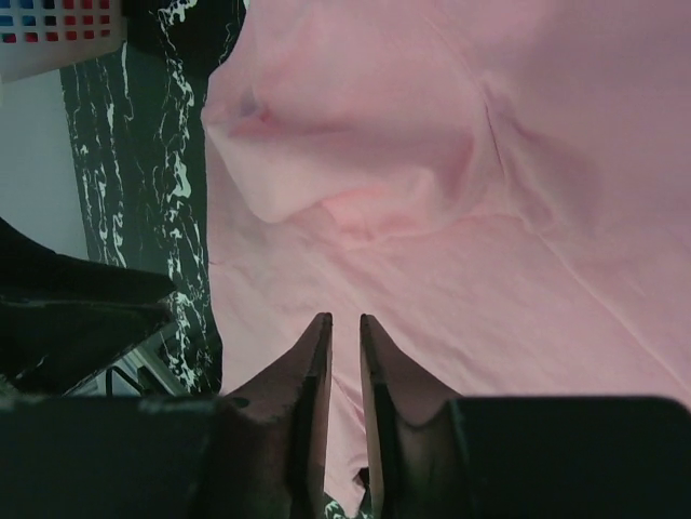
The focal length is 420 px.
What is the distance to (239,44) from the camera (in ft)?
0.850

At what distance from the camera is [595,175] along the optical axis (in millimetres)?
163

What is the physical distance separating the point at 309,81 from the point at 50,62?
0.204 metres

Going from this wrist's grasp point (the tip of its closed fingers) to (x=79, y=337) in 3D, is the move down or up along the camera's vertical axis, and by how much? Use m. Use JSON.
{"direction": "down", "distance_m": 0.021}

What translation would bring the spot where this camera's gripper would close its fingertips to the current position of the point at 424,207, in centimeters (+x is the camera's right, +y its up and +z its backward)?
(4.0, 4.9, -6.8)

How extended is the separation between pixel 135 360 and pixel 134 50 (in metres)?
0.433

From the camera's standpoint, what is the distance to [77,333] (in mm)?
227

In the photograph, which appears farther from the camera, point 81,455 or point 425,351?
point 425,351

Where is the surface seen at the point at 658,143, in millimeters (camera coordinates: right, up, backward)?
(109, 43, -147)

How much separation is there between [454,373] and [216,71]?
0.244 metres

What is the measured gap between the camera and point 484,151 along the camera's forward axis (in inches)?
7.40

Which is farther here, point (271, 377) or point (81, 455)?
point (271, 377)

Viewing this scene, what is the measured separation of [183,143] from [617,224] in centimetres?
31.4

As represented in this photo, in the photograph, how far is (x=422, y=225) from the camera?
222 mm

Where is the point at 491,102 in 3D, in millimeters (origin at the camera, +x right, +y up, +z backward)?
(60, 69, -179)

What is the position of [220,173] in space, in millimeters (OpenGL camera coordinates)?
(-99, 70, -325)

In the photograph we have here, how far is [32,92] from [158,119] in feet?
0.829

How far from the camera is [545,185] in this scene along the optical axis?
176mm

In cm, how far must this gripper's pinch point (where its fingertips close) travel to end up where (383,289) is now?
10.9

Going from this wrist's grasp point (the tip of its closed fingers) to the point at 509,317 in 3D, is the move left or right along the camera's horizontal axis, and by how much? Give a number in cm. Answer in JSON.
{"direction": "right", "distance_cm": 8.0}

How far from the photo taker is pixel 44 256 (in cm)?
27.0

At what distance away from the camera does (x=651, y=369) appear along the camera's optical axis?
0.173m

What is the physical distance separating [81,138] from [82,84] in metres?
0.071

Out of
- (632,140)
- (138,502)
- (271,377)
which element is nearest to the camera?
(138,502)

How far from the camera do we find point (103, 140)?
44.5cm

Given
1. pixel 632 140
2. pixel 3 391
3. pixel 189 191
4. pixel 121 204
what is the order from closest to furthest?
pixel 632 140 → pixel 3 391 → pixel 189 191 → pixel 121 204

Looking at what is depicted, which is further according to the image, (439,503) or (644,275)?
(644,275)
